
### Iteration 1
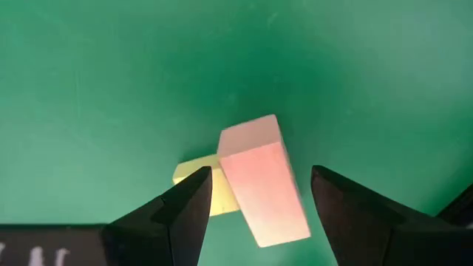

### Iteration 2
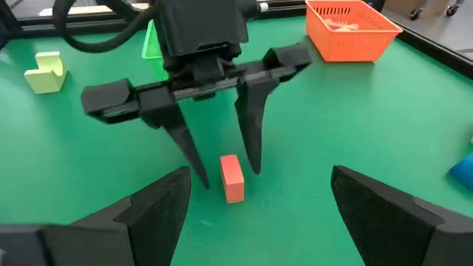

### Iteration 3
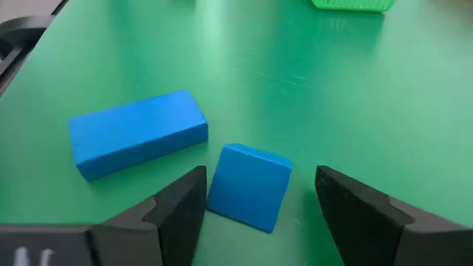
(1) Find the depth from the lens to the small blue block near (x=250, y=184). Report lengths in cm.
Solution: around 10.1 cm
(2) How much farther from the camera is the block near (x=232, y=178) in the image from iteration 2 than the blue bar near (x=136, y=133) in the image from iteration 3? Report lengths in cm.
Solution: 8.9 cm
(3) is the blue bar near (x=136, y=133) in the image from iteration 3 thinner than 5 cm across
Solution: yes
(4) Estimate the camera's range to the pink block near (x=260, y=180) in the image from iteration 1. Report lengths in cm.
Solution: around 10.5 cm
